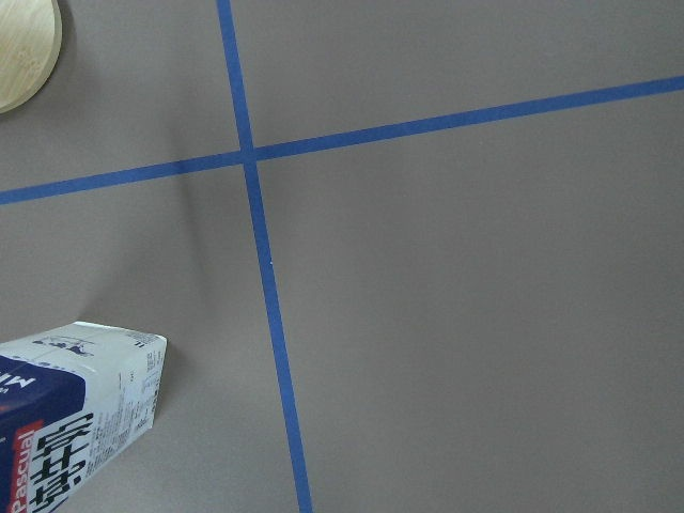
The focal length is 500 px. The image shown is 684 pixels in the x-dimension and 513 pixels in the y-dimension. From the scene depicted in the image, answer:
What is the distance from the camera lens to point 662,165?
0.361 metres

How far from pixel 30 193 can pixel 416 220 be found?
29.5 centimetres

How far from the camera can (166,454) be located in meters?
0.383

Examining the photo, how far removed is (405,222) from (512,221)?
0.078 metres

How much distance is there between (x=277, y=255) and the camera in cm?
37.4

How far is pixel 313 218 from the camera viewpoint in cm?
37.2

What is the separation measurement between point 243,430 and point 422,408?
0.138 m

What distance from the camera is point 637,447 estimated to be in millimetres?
370

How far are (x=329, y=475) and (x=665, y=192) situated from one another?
326 millimetres

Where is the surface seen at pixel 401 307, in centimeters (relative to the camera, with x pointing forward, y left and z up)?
(37.2, -4.4, -3.6)

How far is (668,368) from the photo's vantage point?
36.7 centimetres

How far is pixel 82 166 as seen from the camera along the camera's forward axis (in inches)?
14.84

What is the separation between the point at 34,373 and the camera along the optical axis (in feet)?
0.866

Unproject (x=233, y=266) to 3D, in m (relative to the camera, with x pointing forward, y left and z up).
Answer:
(0.375, 0.082, -0.005)

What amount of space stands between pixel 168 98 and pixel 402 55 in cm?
17.7

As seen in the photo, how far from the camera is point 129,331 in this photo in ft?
1.232

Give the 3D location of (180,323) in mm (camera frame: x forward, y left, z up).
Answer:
(379, 124, -49)

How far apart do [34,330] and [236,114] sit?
8.98 inches
